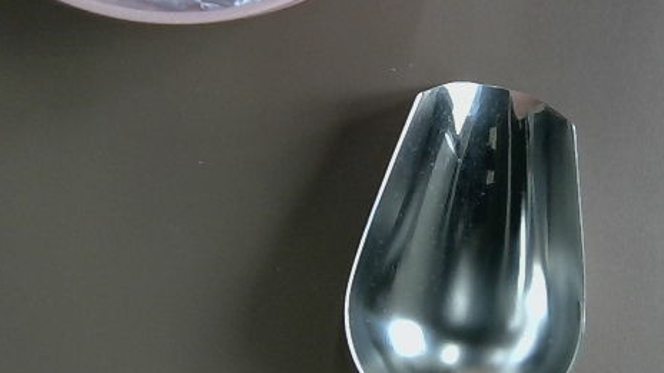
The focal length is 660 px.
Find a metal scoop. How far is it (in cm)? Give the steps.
Position in the image: (465, 295)
Edges: (347, 297), (583, 297)
Apparent size = 583 - 347 = 236 px
Physical size ~ 9.8 cm
Distance from the camera = focal length * physical size / apparent size = 660 * 9.8 / 236 = 27.4 cm
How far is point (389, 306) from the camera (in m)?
0.283
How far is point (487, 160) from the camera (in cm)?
29.6
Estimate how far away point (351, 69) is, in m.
0.307
